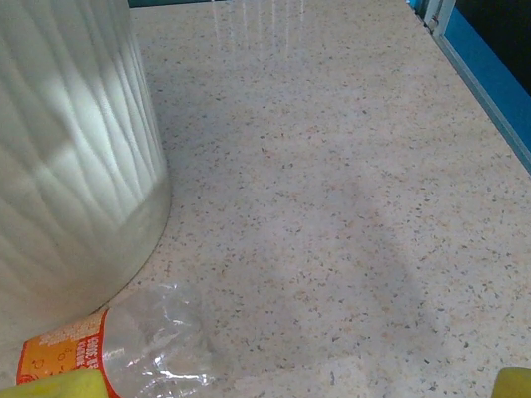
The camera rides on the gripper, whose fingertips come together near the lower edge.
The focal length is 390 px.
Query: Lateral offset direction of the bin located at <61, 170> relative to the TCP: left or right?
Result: left
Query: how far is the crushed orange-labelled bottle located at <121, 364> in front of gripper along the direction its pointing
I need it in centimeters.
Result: about 6.4 centimeters
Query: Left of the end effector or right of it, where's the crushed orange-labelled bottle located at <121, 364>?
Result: left
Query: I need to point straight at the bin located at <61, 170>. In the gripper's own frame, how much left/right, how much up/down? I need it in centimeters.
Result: 10.0 centimeters left, then 2.7 centimeters up
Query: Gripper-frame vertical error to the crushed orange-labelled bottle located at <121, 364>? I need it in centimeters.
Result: 5.4 centimeters down
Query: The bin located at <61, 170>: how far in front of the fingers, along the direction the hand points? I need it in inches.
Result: about 3.7 inches
